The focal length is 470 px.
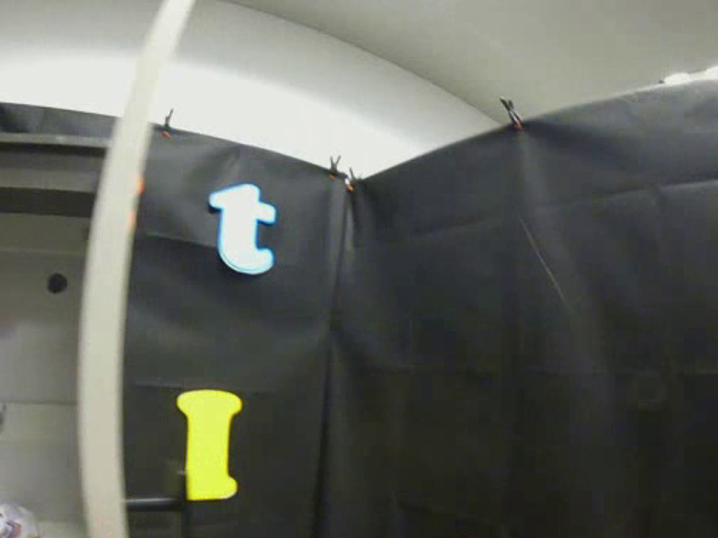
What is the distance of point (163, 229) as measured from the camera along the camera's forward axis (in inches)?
38.37

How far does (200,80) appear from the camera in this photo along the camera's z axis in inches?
50.63

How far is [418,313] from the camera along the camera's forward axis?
102.1 cm

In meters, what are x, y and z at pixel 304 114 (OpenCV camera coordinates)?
(-0.169, -0.600, 1.489)

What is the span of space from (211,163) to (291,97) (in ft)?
1.777

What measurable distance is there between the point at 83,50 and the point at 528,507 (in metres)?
1.591

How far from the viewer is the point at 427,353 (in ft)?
3.193

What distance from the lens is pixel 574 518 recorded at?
24.43 inches

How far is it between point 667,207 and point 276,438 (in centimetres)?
99.7

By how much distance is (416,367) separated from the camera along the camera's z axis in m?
0.984

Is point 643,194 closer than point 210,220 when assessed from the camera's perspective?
Yes

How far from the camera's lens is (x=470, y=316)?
91.8cm

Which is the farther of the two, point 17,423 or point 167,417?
point 167,417

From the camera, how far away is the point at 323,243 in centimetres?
124.0

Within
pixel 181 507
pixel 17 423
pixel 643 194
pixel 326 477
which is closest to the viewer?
pixel 17 423

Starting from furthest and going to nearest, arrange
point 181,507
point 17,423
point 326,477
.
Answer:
point 326,477 > point 181,507 > point 17,423

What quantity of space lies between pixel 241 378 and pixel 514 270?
650 mm

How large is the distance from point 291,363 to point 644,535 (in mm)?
877

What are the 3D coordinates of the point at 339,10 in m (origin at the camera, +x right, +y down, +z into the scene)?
(-0.058, -1.270, 1.687)

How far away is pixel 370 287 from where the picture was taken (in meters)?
1.156

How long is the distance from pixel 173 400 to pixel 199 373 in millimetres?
90

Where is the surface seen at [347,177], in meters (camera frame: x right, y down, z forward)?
(-0.030, -0.308, 1.344)

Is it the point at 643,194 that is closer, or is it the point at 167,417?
the point at 643,194
